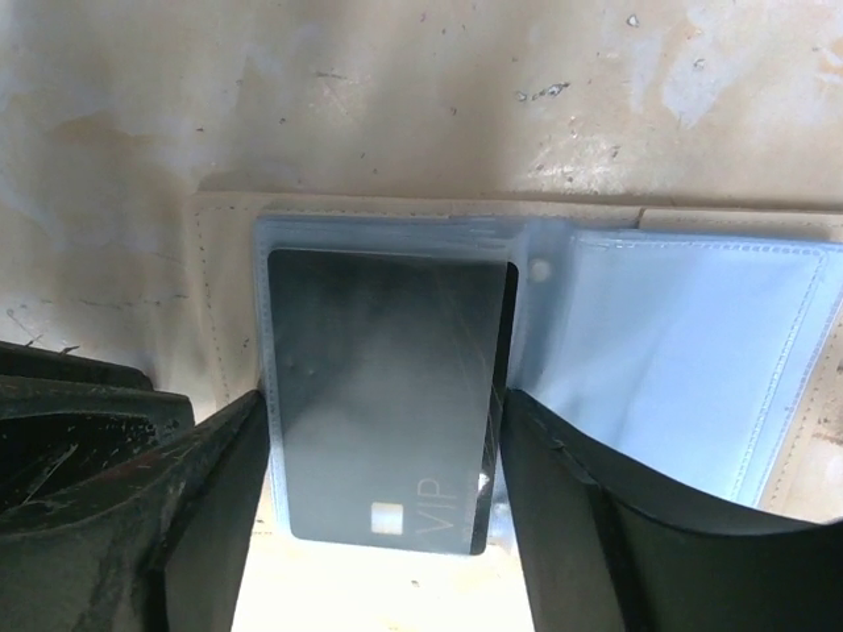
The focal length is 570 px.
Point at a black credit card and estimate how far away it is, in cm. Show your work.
Pixel: (390, 323)
Edge pixels: (276, 393), (500, 410)
Span in the image = √((500 - 276)² + (410 - 393)²) = 225 px
Physical span ≈ 5.5 cm
Depth = focal length · physical span / span in the image = 570 · 5.5 / 225 = 13.9 cm
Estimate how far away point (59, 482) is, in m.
0.107
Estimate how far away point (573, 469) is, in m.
0.091
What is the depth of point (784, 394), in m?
0.147
